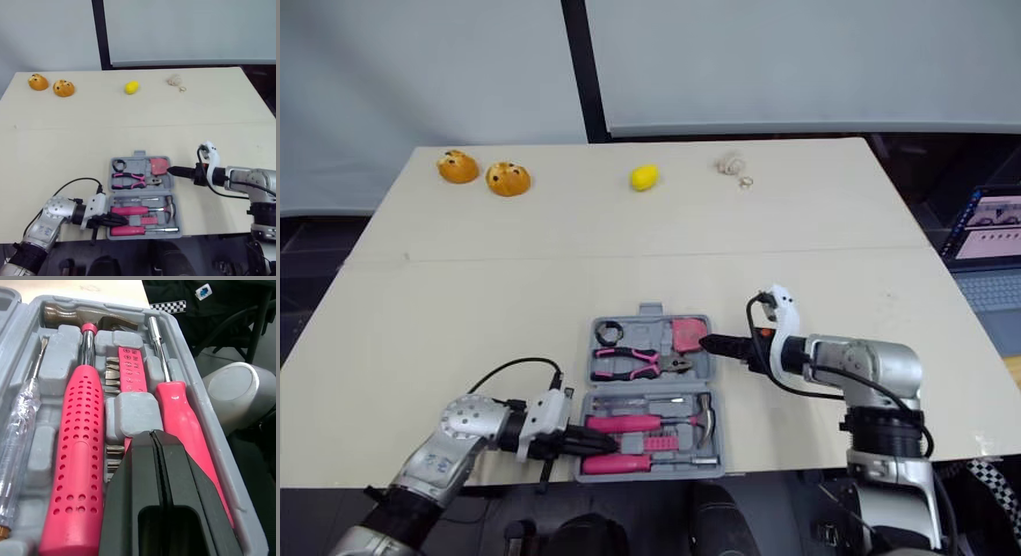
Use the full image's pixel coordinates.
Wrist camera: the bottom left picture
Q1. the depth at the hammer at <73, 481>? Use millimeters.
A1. Looks like 86 millimeters.

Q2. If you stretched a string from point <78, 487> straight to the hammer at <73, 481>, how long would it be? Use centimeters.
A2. The distance is about 0.3 centimeters.

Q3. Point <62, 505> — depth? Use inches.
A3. The depth is 3.2 inches.

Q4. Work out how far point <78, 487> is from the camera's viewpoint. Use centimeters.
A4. It's about 8.4 centimeters away.

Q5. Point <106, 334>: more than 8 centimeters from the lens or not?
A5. yes

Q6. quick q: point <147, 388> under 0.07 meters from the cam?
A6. no

